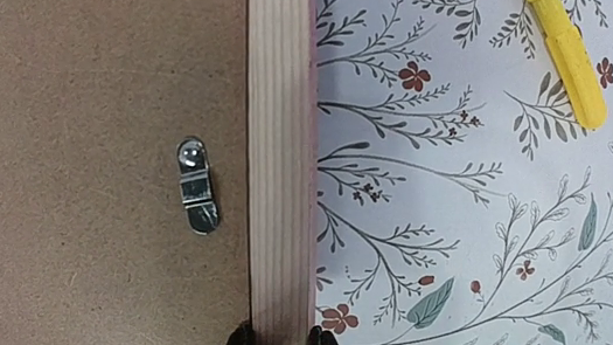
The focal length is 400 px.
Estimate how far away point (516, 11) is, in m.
0.174
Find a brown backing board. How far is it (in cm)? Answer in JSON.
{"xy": [74, 6], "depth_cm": 14.4}
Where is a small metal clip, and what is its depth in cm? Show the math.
Location: (196, 186)
Opposite edges: (186, 139), (205, 232)
Apparent size = sqrt((205 - 186)^2 + (232 - 139)^2) = 95 px
Actual size ≈ 3.4 cm
Distance = focal length * actual size / apparent size = 400 * 3.4 / 95 = 14.3 cm
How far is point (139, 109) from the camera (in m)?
0.141
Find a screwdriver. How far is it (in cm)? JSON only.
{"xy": [564, 43], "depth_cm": 16.1}
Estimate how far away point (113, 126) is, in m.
0.142
